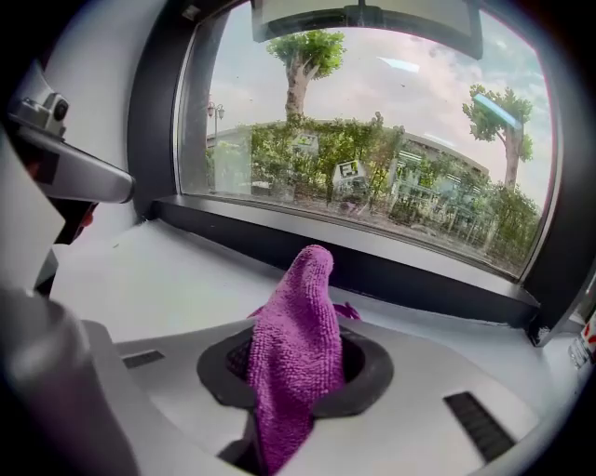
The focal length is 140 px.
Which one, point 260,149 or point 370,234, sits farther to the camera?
point 260,149

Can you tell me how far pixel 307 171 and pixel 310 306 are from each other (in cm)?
19.9

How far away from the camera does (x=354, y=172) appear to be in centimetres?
18.3

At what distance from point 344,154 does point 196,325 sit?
26.6cm

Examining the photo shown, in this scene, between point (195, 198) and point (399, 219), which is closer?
point (399, 219)

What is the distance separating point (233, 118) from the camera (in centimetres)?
21.5

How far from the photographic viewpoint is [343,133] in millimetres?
167

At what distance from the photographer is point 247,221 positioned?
0.167m

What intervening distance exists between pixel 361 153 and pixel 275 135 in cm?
14.4

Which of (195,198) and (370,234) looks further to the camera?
(195,198)

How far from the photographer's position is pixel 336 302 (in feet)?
0.448

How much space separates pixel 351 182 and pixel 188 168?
41.1 centimetres

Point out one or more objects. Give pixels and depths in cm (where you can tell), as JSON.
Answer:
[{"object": "cloth", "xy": [296, 349], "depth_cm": 5.7}, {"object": "white sill", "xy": [159, 280]}]

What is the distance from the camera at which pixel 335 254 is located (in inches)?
5.46

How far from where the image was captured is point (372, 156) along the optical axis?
0.165 metres

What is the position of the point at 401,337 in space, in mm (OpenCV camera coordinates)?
(50, 46, 51)

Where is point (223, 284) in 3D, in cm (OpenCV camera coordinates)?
(-8.4, 4.8, 14.5)

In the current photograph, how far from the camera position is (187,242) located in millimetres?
208
